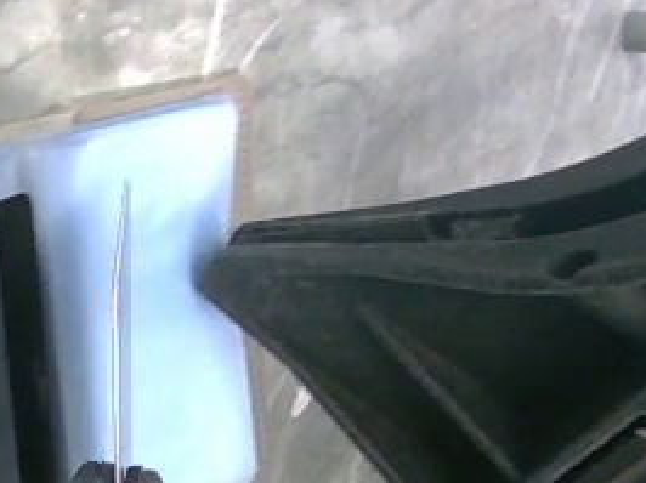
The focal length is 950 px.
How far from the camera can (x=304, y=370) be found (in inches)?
8.21

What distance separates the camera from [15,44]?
0.555 ft

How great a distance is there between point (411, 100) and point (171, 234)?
0.410 ft

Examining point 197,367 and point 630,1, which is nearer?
point 197,367

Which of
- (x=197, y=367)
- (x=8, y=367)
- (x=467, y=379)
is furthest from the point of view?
(x=197, y=367)

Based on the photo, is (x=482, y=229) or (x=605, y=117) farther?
(x=605, y=117)

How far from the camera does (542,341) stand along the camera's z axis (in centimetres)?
18.4

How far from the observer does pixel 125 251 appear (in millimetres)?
193

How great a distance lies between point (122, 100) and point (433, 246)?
68mm

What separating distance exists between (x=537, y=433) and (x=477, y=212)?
4.6cm

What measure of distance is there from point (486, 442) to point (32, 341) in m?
0.090

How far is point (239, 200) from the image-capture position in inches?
9.16

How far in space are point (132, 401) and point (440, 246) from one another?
0.073 m

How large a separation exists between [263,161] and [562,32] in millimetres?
210

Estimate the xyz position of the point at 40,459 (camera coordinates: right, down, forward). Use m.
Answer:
(-0.054, 0.042, 0.175)

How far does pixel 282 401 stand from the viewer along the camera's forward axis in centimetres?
27.2

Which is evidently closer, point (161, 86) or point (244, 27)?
point (161, 86)

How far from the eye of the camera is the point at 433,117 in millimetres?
324

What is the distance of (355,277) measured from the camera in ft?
0.644

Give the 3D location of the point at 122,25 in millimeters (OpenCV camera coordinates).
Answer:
(-40, -43, 192)

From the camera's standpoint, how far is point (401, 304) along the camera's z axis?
0.194m

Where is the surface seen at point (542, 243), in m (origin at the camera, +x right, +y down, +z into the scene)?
(0.039, 0.001, 0.180)

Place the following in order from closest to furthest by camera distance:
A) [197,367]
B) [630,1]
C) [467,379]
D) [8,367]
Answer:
[8,367] < [467,379] < [197,367] < [630,1]
